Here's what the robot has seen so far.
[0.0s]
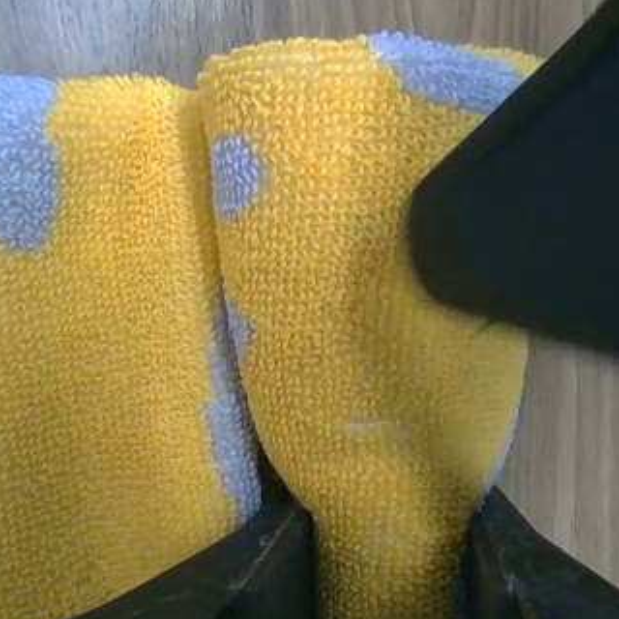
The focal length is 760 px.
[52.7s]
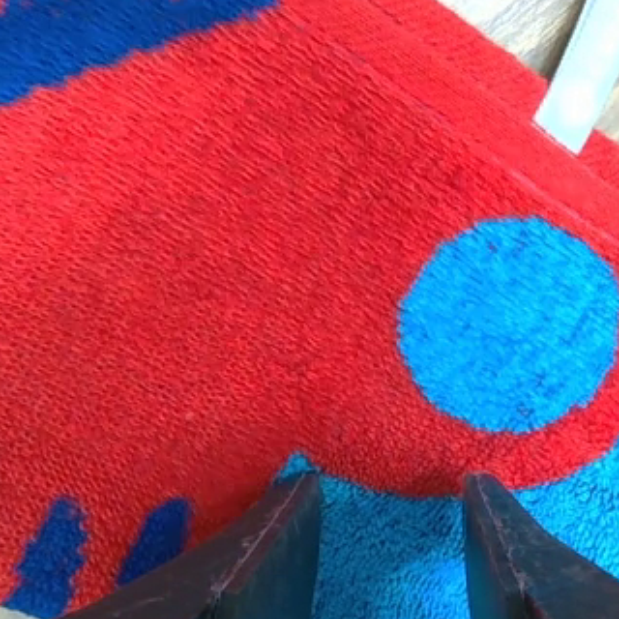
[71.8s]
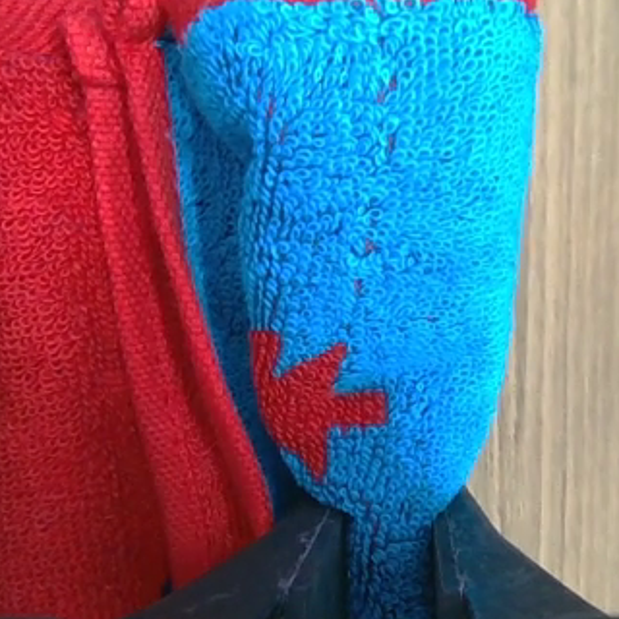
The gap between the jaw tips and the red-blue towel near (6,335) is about 7.2 cm.
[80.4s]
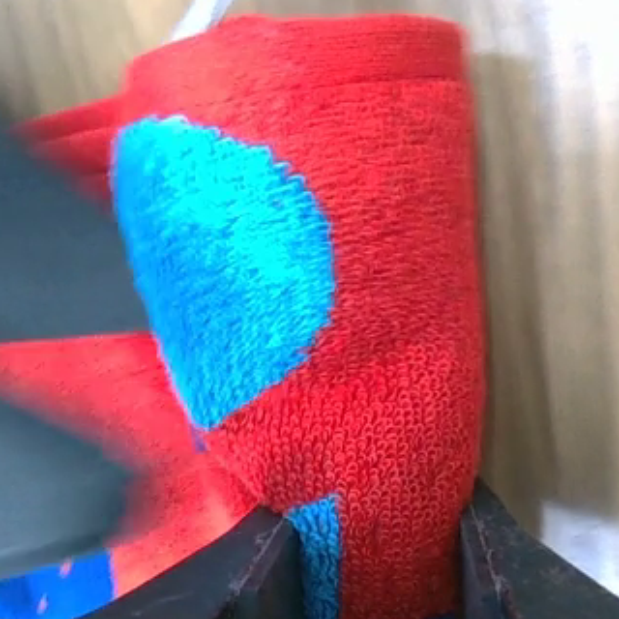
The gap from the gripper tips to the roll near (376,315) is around 4.6 cm.
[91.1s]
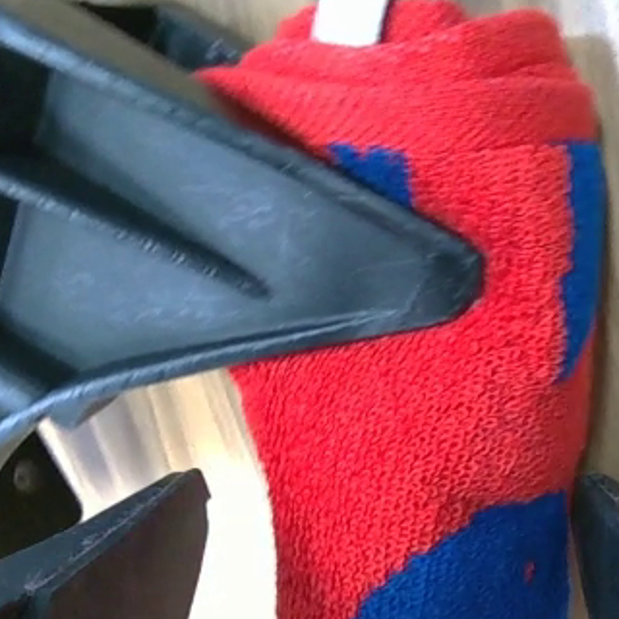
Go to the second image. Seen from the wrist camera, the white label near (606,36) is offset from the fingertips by 4.2 cm right.
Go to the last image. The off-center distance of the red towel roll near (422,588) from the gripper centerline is 0.7 cm right.
